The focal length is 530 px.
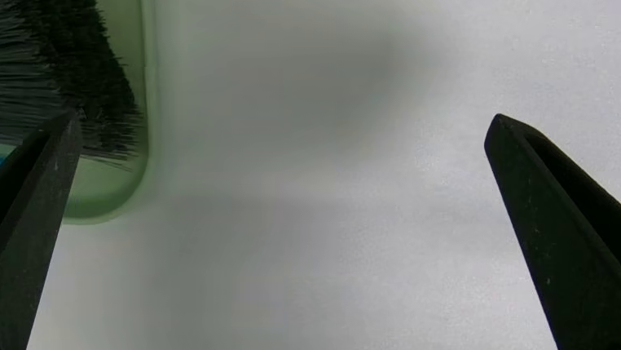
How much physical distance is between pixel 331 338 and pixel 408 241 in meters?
0.052

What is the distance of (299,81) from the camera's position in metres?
0.199

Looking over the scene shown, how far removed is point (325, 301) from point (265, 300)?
0.025 m

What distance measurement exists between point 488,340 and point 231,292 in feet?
0.337

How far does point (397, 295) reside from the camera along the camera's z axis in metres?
0.217

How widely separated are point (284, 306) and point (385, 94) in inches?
3.70

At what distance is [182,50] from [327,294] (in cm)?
11.2

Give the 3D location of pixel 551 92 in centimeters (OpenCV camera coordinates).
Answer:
(8.3, -2.9, 19.8)

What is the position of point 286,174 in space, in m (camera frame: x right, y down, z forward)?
(-0.010, 0.000, 0.207)

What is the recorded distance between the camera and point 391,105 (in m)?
0.200

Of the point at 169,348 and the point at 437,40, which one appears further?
the point at 169,348

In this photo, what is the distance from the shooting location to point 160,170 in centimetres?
20.9

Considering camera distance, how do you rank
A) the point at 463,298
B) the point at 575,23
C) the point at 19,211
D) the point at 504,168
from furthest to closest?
the point at 463,298, the point at 575,23, the point at 504,168, the point at 19,211

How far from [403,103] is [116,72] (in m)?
0.107

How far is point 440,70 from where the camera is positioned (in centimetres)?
19.7

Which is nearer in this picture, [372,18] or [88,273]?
[372,18]

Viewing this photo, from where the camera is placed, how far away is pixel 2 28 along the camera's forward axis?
0.457ft

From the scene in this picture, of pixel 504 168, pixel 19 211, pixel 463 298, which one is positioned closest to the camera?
pixel 19 211

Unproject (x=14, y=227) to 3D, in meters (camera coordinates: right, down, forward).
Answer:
(-0.048, 0.009, 0.081)

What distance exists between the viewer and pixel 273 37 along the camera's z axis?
0.196 meters

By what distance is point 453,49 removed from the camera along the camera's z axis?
195 millimetres

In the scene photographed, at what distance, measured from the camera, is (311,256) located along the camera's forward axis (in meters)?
0.215

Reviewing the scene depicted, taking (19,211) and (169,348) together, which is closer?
(19,211)
